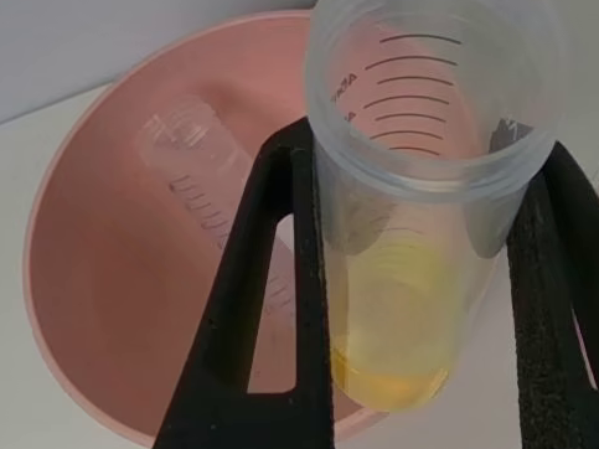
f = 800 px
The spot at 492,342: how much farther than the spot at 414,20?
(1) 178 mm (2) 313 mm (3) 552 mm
(1) 178 mm

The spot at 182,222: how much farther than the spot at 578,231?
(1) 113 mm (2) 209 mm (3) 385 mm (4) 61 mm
(2) 209 mm

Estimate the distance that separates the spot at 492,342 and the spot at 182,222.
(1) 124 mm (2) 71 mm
(1) 124 mm

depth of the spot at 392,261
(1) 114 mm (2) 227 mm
(1) 114 mm

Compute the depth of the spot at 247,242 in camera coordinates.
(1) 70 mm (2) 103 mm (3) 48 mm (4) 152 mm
(2) 103 mm

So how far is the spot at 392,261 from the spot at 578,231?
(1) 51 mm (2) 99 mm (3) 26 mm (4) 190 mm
(3) 26 mm

